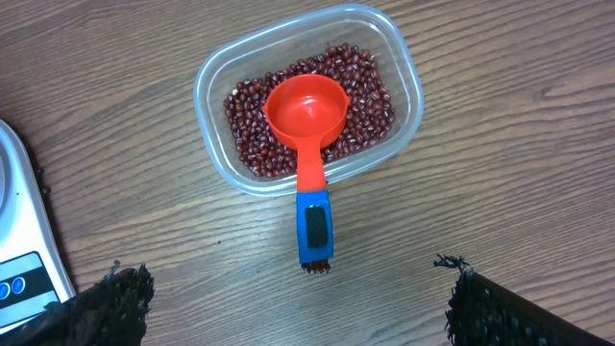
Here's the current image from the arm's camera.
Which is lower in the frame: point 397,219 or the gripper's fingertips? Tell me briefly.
In the frame, the gripper's fingertips appear lower than point 397,219.
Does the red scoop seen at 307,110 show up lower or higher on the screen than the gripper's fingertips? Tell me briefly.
The red scoop seen at 307,110 is higher in the image.
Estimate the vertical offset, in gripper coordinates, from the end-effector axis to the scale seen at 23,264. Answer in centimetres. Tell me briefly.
The gripper should go 11.8 centimetres down.
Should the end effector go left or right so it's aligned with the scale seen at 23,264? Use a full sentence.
Relative to the end effector, the scale seen at 23,264 falls on the left.
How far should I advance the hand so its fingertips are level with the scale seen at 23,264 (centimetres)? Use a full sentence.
The forward offset of the scale seen at 23,264 from the gripper's fingertips along the gripper's pointing direction is 14.2 centimetres.
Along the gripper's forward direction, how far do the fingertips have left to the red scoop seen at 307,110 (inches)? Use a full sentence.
The red scoop seen at 307,110 lies ahead of the gripper tips, along the gripper axis, by 7.6 inches.
